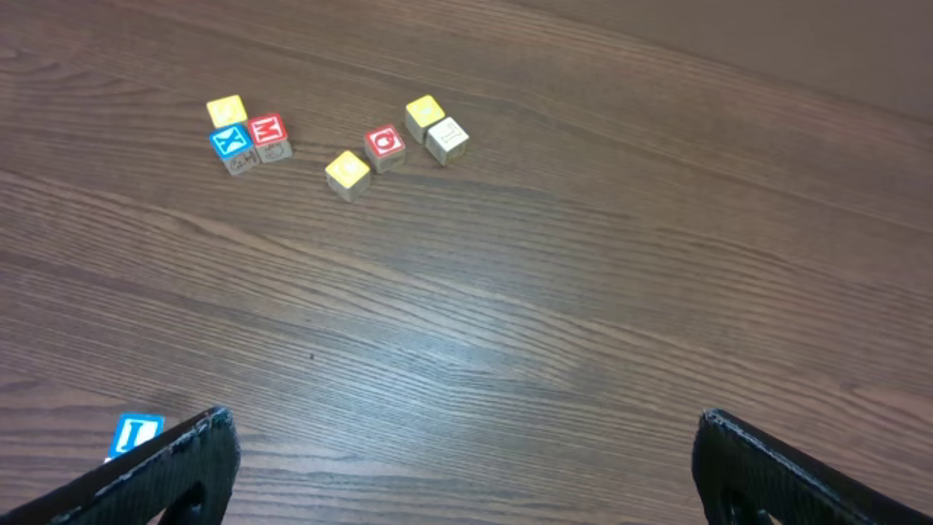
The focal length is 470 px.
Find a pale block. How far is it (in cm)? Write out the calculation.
Location: (448, 139)
Edges: (433, 125), (459, 155)
Apparent span = sqrt((459 - 433)**2 + (155 - 125)**2) = 40 px
True span ~ 3.8 cm
Depth = focal length * true span / apparent span = 470 * 3.8 / 40 = 44.6 cm
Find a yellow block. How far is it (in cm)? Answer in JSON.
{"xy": [225, 108], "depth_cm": 43.8}
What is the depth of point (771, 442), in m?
0.08
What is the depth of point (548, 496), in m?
0.39
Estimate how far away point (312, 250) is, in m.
0.43
